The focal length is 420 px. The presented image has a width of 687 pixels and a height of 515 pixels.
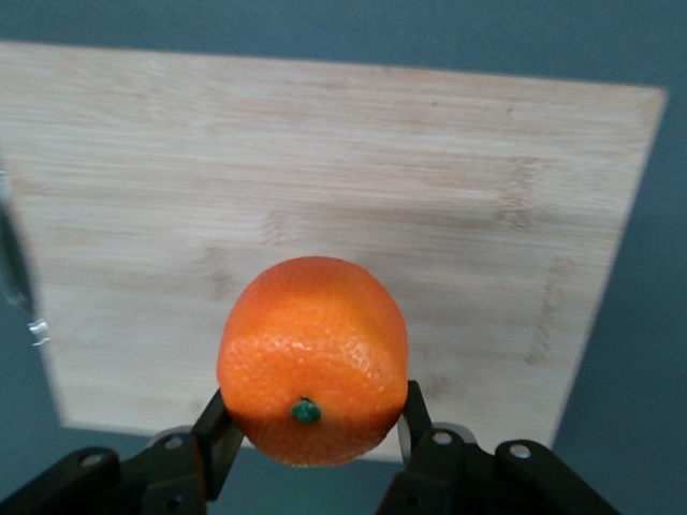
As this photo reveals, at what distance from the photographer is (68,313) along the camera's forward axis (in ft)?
0.83

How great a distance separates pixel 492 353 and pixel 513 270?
2.09 inches

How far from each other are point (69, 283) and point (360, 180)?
0.18m

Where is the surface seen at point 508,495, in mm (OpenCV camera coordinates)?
(39, 57, 100)

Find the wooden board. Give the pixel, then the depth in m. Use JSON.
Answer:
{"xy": [323, 182], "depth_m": 0.213}

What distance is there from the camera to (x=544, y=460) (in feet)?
0.33

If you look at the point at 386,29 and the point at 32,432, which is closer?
the point at 386,29

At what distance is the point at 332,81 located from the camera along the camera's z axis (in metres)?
0.20

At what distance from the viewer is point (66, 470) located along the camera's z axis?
10.1 centimetres

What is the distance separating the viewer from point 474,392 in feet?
0.83

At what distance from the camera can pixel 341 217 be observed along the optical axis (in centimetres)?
21.9

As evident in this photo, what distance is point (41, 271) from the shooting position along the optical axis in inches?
9.63

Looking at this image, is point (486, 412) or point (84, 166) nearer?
point (84, 166)

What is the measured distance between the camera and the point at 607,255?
218 mm

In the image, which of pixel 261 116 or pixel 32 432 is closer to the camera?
pixel 261 116

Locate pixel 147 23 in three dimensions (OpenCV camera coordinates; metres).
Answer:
(-0.097, -0.116, 0.200)

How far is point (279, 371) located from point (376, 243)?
0.373 feet

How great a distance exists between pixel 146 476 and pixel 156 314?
16.2cm
